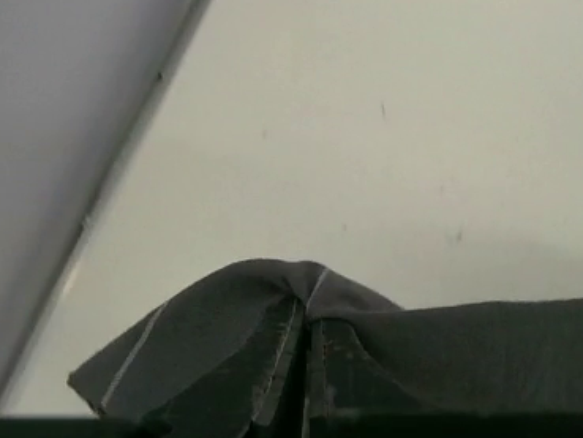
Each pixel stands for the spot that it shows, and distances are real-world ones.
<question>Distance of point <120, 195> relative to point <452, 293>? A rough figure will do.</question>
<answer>29 cm</answer>
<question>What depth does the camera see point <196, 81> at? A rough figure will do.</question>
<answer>57 cm</answer>
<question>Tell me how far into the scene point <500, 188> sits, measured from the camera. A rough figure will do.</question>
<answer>52 cm</answer>
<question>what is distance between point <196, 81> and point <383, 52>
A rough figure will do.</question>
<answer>17 cm</answer>
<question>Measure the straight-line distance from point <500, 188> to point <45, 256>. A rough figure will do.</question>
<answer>39 cm</answer>
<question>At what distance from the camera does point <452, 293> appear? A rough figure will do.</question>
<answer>48 cm</answer>
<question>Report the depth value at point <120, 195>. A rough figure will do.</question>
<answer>54 cm</answer>
